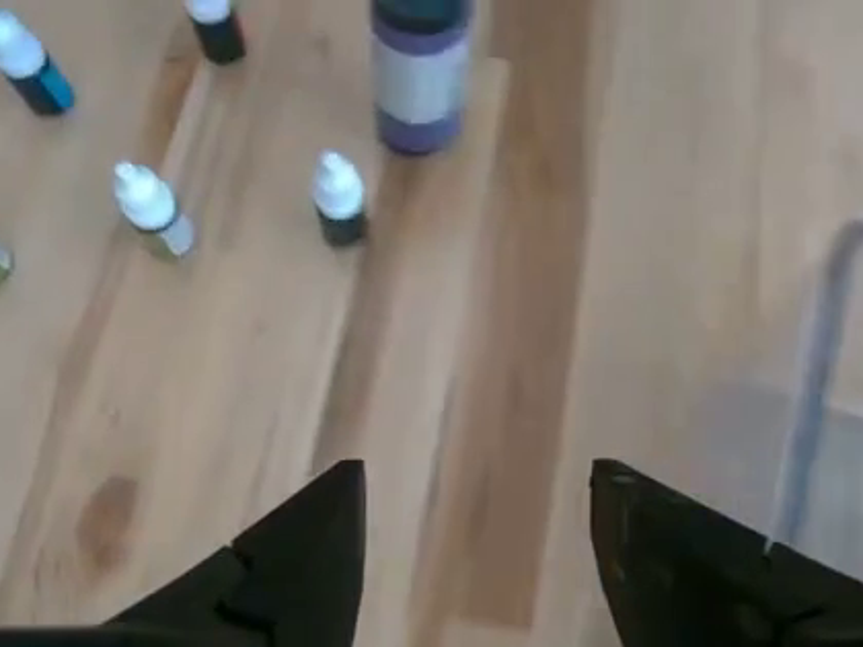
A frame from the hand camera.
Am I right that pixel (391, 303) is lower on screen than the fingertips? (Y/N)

N

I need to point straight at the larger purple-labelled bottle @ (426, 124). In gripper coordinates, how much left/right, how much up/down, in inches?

0.4 in to the left, 2.1 in up

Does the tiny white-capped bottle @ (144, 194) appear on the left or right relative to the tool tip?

left

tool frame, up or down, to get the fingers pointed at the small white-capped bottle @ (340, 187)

up

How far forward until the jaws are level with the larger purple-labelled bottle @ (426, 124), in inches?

~6.9 in

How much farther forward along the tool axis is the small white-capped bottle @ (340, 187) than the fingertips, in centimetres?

~13.8 cm

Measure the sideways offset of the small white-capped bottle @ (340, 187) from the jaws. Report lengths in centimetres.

3.8 cm to the left

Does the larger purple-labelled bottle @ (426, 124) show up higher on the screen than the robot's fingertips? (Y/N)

Y

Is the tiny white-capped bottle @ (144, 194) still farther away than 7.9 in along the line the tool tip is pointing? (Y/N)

N

